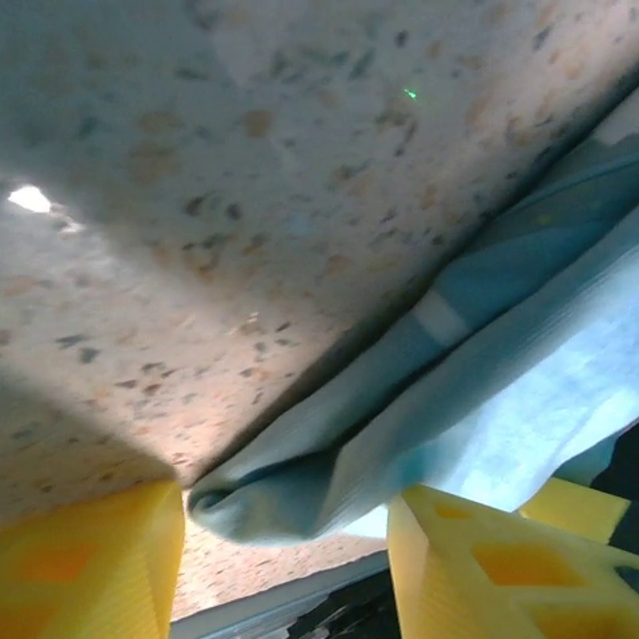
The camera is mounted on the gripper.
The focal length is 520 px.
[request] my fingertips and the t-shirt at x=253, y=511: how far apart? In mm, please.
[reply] Around 7 mm
